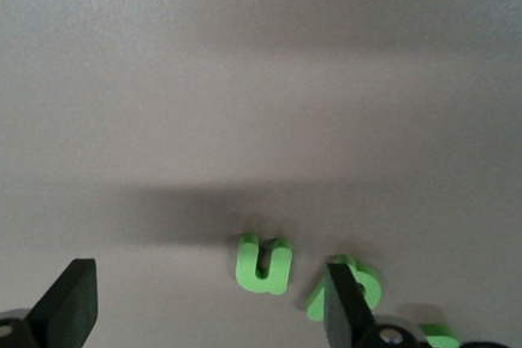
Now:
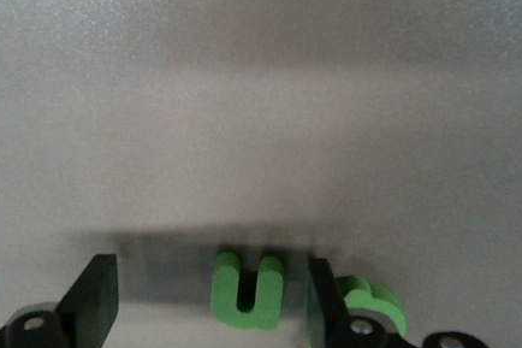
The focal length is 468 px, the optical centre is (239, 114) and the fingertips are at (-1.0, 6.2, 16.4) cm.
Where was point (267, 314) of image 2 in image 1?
[278, 281]
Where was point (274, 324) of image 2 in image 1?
[283, 289]
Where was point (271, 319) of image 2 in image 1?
[280, 285]
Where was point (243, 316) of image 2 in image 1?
[259, 281]
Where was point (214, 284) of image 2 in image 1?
[239, 256]
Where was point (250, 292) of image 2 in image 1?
[266, 262]
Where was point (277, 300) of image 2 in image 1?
[286, 270]
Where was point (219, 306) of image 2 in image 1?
[241, 274]
